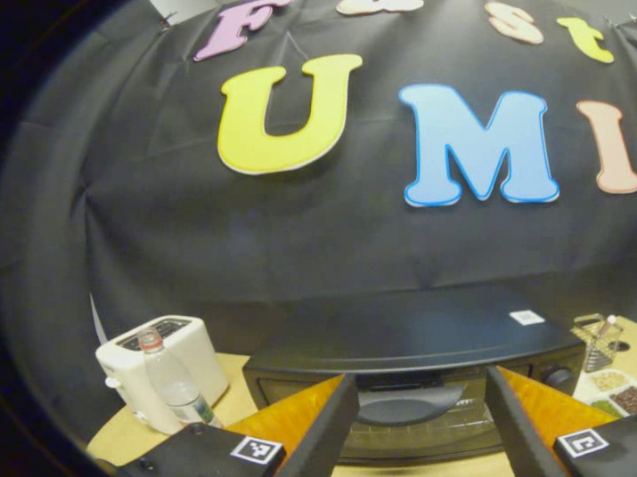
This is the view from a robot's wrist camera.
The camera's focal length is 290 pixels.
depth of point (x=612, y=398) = 170 mm
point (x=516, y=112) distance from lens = 474 mm
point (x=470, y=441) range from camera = 199 mm
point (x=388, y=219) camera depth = 548 mm
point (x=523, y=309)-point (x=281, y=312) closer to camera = point (x=523, y=309)
